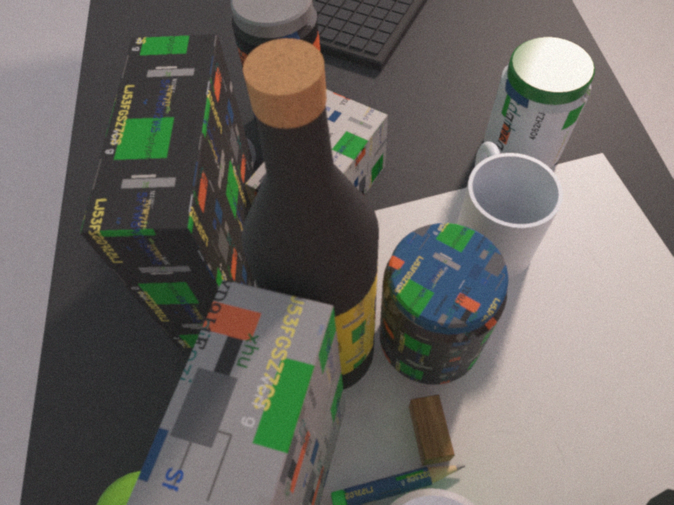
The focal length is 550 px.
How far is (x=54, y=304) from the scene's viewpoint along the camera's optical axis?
1.623ft

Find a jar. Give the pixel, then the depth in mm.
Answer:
(540, 98), 459 mm

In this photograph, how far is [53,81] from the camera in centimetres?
194.3

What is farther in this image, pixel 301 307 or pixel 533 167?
pixel 533 167

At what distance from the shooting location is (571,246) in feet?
1.644

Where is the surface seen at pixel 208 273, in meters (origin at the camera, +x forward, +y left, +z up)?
(0.350, 0.082, -0.013)

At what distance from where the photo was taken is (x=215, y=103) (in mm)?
372

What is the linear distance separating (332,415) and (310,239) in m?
0.148

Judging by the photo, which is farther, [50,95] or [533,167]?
[50,95]

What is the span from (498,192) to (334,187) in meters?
0.277

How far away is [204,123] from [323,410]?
0.625 feet

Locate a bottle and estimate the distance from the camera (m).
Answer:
(309, 203), 0.250 m

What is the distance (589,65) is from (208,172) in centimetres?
33.6

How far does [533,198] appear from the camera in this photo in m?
0.472

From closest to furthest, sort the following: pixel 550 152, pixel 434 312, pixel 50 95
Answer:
1. pixel 434 312
2. pixel 550 152
3. pixel 50 95

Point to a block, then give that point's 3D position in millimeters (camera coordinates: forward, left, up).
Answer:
(430, 430), at (401, -69, -131)

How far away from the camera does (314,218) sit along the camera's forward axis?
256 millimetres

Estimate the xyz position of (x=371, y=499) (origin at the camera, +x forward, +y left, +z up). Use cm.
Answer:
(39.2, -2.5, -17.8)

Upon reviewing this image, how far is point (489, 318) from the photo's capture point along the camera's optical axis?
0.349 metres

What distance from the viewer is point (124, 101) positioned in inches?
14.01

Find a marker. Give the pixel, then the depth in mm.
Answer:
[392, 485], 394 mm
